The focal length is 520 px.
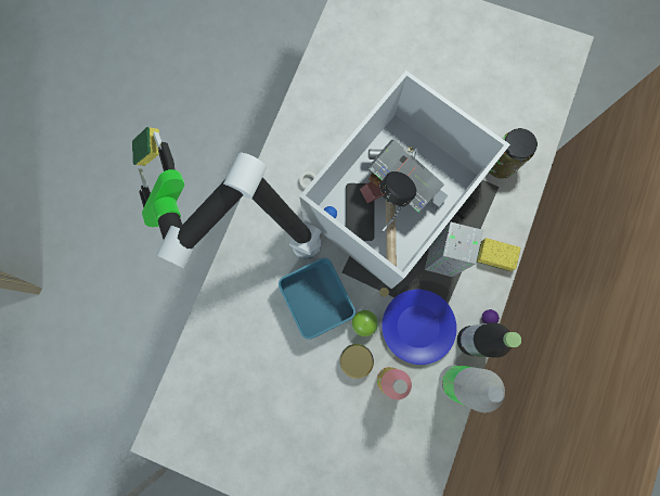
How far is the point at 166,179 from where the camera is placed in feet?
3.269

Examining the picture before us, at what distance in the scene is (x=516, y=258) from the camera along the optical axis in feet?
4.401

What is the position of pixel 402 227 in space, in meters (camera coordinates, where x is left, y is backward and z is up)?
(-0.194, -1.392, 0.055)

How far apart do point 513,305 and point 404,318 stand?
818 millimetres

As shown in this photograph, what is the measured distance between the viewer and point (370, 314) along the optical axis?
4.267 ft

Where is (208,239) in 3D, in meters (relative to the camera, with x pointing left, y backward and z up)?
(0.533, -2.249, 0.038)

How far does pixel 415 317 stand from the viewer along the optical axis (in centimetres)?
134.7

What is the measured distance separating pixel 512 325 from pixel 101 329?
166.2 centimetres

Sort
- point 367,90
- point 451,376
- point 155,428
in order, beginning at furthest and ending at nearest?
point 367,90, point 155,428, point 451,376

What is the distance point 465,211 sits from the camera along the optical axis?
1.382m

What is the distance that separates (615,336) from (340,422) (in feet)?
2.205

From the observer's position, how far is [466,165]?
1.414m

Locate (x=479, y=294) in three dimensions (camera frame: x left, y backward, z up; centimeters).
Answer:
(-38.9, -136.4, -12.1)

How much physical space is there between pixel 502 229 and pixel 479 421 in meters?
0.819

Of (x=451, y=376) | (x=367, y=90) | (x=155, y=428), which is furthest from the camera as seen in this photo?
(x=367, y=90)

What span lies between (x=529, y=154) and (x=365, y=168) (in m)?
0.413

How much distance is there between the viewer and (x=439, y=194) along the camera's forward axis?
4.487 feet

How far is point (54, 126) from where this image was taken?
7.678ft

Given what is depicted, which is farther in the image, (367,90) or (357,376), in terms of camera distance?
(367,90)

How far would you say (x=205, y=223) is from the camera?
37.53 inches

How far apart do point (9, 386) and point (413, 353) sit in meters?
1.783
